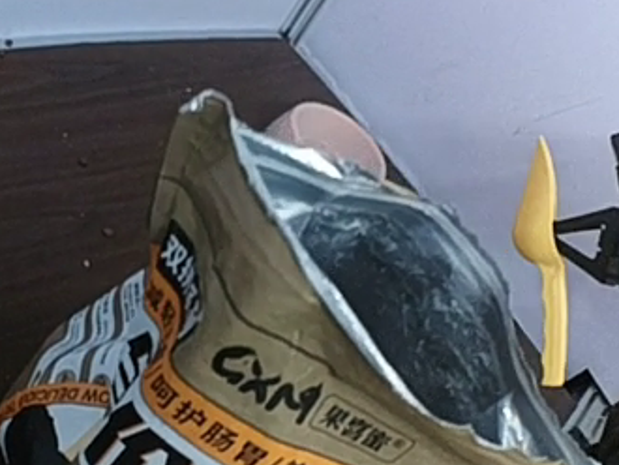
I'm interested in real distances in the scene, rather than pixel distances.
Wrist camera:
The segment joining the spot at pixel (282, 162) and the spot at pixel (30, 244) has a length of 0.344 metres.
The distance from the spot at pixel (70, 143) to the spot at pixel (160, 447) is 0.457 metres.
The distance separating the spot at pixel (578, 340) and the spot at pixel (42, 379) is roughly 0.765 metres.
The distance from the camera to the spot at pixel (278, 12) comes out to 0.963 metres.
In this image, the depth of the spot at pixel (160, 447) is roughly 0.207 metres.
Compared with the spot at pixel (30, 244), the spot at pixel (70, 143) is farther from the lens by 0.096 metres.
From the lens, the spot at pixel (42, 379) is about 0.312 metres away.
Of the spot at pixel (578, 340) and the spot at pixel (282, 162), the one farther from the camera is the spot at pixel (578, 340).
